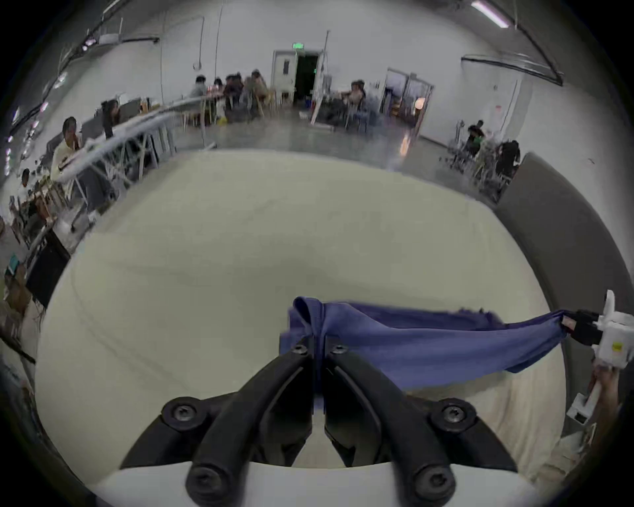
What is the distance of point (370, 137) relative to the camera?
340.1 centimetres

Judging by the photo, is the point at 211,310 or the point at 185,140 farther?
the point at 185,140

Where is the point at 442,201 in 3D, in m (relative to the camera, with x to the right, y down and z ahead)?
(0.567, -0.236, 0.709)

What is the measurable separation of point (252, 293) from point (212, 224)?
0.230m

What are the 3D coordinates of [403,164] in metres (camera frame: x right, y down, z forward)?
(1.329, -1.391, 2.517)

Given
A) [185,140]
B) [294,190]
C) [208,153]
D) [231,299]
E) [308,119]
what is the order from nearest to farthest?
[231,299] → [294,190] → [208,153] → [185,140] → [308,119]

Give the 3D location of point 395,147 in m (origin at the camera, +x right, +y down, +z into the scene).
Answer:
(1.607, -2.205, 3.258)

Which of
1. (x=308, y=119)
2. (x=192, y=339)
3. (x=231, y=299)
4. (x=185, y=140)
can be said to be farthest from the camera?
(x=308, y=119)

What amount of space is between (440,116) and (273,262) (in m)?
7.638

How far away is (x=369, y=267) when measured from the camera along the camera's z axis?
1.312ft

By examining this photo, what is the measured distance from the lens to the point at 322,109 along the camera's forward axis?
128.59 inches

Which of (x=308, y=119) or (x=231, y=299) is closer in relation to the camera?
(x=231, y=299)

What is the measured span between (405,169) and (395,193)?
7.364ft

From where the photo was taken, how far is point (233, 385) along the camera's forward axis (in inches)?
8.49

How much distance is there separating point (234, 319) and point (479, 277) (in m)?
0.648

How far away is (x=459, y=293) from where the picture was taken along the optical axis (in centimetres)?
38.1

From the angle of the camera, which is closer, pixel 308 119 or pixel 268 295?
pixel 268 295

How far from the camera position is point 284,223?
45.7 cm

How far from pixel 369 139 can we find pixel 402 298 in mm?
3802

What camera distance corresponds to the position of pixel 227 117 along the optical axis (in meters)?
3.029

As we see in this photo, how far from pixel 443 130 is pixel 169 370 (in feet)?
26.512

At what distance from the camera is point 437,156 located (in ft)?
12.262

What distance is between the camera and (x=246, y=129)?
277.4 cm
